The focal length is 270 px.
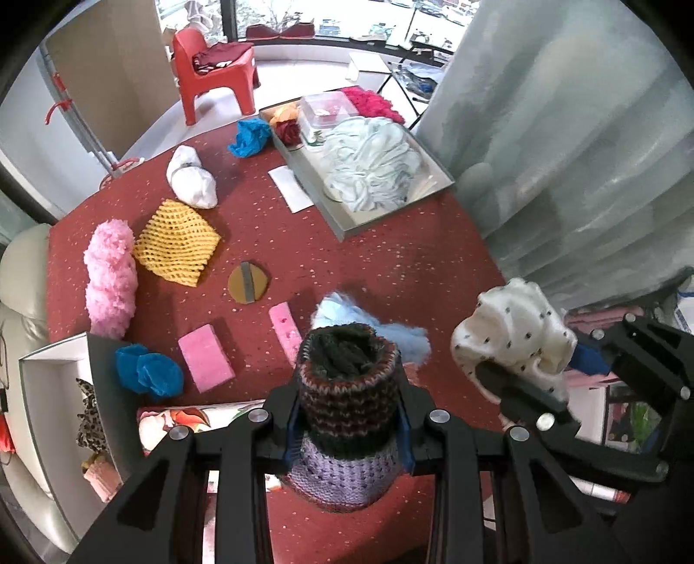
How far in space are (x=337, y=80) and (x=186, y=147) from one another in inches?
54.93

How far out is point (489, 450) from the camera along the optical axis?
62 mm

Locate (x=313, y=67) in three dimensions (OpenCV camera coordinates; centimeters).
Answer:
(-23.2, -143.7, 121.6)

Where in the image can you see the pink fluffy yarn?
(109, 277)

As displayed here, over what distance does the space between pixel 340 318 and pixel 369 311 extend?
5.8 cm

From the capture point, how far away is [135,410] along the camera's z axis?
21.2cm

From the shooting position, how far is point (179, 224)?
290mm

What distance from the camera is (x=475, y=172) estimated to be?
15.66 inches

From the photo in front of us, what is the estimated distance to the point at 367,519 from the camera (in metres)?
0.24

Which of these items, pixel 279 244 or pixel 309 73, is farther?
pixel 309 73

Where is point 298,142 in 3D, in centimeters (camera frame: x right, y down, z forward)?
(-7.8, -23.2, 35.2)

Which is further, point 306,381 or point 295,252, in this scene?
point 295,252

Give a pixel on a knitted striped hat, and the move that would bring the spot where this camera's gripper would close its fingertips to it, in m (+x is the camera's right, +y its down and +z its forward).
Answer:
(347,390), offset (-0.001, -0.008, -0.057)

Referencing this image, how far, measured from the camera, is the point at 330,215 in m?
0.31

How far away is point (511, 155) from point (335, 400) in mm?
409

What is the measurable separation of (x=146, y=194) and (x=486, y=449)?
1.591 feet

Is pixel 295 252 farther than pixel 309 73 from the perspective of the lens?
No

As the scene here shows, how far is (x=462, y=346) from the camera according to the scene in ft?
0.40

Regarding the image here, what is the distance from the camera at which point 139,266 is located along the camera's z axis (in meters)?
0.28
